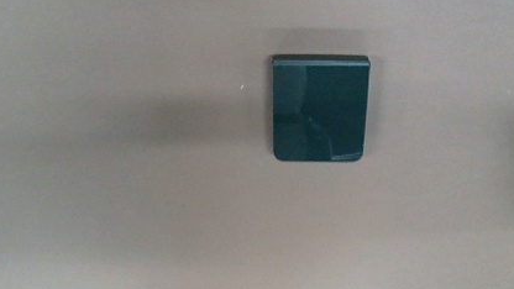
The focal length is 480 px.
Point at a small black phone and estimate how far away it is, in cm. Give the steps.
Position in the image: (319, 106)
Edge pixels: (321, 54), (321, 161)
Apparent size = 161 − 54 = 107 px
Physical size ≈ 8.4 cm
Depth = focal length × physical size ÷ apparent size = 480 × 8.4 ÷ 107 = 37.7 cm
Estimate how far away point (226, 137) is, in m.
0.391
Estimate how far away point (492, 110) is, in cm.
36.8
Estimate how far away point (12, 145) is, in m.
0.404
